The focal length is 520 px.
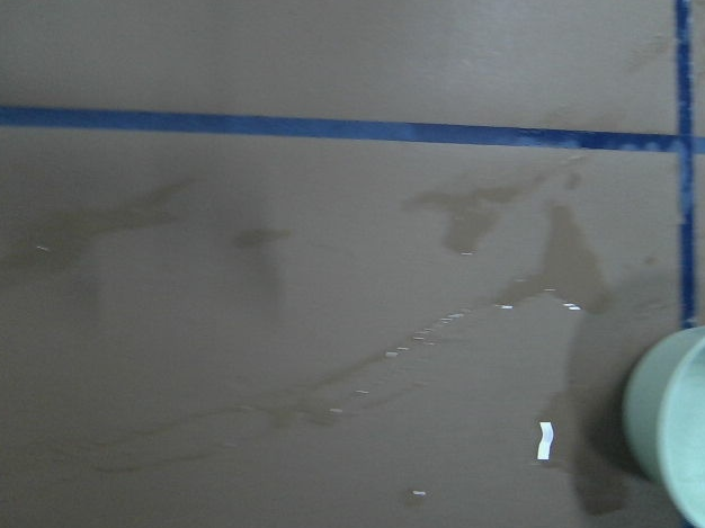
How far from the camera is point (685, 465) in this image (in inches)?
11.57

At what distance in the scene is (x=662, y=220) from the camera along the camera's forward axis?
30.7 centimetres

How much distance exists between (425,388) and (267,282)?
0.347 feet

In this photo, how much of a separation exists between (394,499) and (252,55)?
25.4 cm

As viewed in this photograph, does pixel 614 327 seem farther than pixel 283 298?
Yes

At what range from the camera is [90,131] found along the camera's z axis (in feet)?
0.886

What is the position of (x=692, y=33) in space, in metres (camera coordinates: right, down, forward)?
(0.200, -0.136, 0.308)

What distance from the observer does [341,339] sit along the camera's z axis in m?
0.287

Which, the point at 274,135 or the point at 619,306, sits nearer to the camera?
the point at 274,135

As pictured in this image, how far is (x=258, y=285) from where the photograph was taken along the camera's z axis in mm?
281

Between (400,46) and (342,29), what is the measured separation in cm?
3.3

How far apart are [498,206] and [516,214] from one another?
0.011 m

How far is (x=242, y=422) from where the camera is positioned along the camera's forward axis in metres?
0.281

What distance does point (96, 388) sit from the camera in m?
0.272

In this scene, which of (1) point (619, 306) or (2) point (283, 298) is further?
(1) point (619, 306)

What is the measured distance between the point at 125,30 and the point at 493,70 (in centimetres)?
19.9

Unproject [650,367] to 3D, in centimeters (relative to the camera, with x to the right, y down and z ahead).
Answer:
(16.2, 5.6, 28.5)

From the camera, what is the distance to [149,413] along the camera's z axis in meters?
0.275

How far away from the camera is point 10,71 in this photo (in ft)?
0.870

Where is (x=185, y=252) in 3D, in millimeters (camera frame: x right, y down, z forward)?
(-88, -6, 277)

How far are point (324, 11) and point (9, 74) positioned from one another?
0.543 ft
